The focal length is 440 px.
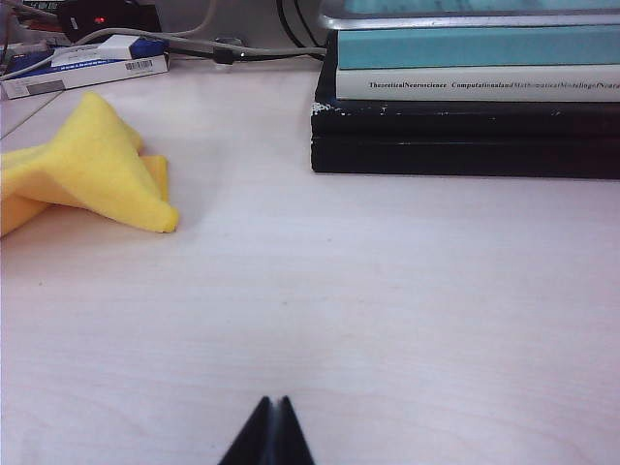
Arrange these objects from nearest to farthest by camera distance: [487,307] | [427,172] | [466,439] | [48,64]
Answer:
[466,439] < [487,307] < [427,172] < [48,64]

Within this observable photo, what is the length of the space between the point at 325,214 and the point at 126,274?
0.142 metres

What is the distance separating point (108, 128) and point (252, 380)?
207 millimetres

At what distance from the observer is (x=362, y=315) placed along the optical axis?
0.825 feet

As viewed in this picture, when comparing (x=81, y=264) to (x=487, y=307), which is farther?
(x=81, y=264)

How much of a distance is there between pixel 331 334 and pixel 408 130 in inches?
7.29

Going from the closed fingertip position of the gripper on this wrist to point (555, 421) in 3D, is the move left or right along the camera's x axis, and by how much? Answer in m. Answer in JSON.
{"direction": "right", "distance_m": 0.117}

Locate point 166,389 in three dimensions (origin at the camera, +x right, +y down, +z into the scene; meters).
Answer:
(-0.075, 0.079, 0.221)

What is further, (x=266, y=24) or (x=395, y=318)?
(x=266, y=24)

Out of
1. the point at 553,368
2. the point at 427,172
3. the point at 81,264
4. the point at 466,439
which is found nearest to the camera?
the point at 466,439

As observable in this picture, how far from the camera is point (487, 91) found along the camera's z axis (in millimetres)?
346

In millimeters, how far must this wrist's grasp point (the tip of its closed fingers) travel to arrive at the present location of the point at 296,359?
138

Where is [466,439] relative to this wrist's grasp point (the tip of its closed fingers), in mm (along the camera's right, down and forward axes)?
(76, 55, 100)

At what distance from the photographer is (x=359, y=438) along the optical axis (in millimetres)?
198

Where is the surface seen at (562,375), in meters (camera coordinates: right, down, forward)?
(0.121, 0.071, 0.217)

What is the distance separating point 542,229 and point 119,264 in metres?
0.286

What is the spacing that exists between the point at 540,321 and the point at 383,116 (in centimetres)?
18.7

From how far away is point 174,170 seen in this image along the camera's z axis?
383 mm

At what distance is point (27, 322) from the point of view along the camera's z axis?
10.19 inches

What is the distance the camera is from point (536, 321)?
24.4 centimetres

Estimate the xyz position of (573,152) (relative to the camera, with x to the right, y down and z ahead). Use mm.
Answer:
(196, -60, 337)

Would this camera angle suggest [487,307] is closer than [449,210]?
Yes

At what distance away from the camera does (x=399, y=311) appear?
9.95 inches

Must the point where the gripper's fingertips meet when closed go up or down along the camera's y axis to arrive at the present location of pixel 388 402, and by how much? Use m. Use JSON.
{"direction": "down", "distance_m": 0.044}

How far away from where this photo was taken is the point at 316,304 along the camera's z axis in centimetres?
25.9

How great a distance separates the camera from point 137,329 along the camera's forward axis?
25.1 cm

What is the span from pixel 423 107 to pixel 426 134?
0.070ft
